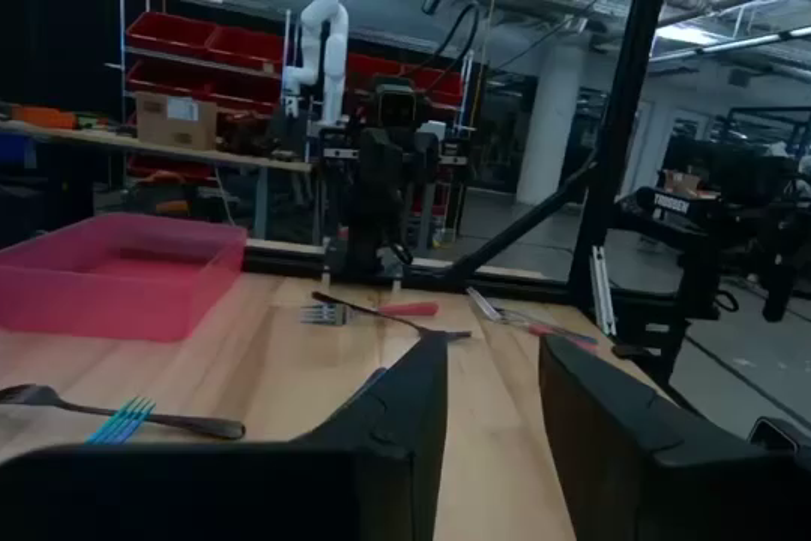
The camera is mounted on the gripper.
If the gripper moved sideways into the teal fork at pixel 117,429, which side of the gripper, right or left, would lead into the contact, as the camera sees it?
Left.
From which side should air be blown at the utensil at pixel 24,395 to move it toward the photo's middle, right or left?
Left.
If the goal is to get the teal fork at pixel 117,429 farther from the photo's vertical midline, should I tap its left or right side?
Right.
